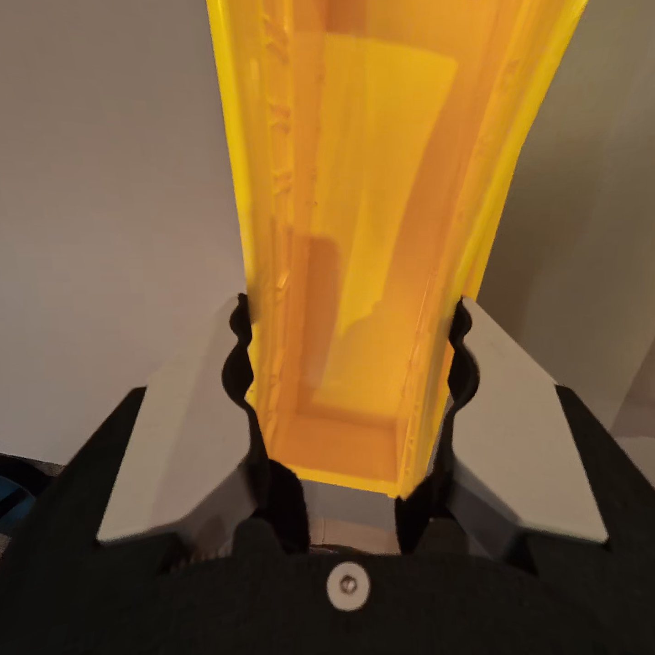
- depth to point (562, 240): 259 millimetres.
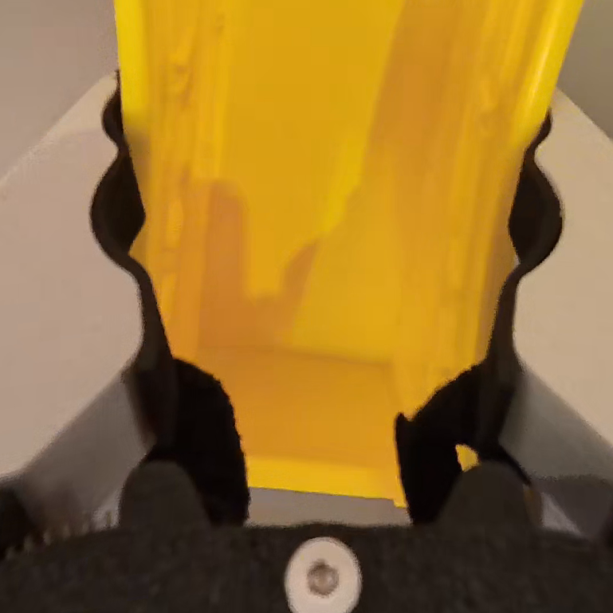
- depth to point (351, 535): 59 millimetres.
